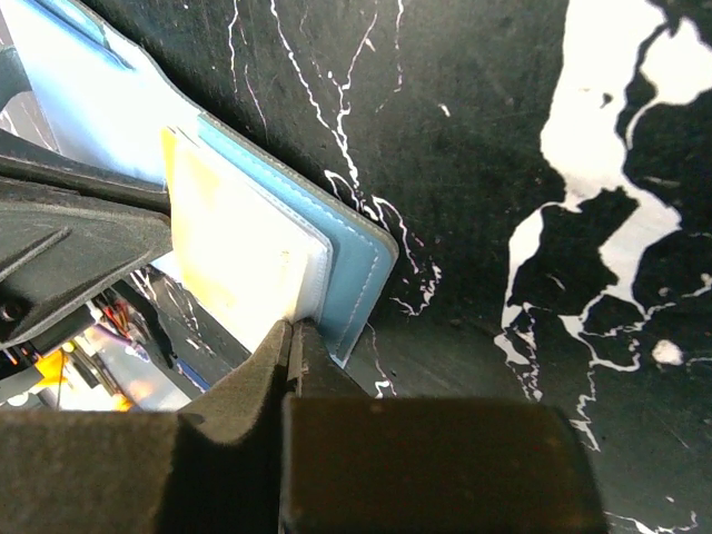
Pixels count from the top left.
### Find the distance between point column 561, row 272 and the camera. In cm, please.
about 8.2 centimeters

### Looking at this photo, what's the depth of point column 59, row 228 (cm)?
about 14.6 centimeters

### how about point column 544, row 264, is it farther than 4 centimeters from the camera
yes

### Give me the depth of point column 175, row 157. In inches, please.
about 5.2 inches

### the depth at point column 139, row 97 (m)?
about 0.132 meters

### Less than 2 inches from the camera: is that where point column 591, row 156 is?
no

